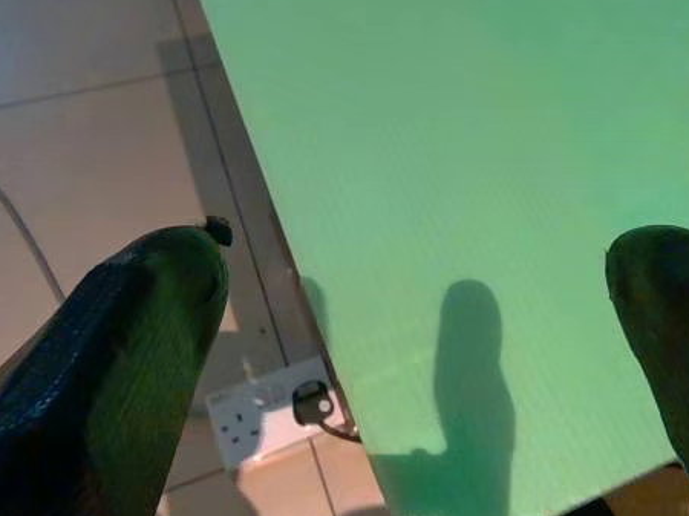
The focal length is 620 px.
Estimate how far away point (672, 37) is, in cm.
25.3
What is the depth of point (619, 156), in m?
0.215
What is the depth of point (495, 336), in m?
0.172
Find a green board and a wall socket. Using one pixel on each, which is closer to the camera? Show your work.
Green board: pixel (507, 39), depth ≈ 23.8 cm
Wall socket: pixel (251, 417), depth ≈ 69.8 cm
Depths: 23.8 < 69.8
Closer: green board
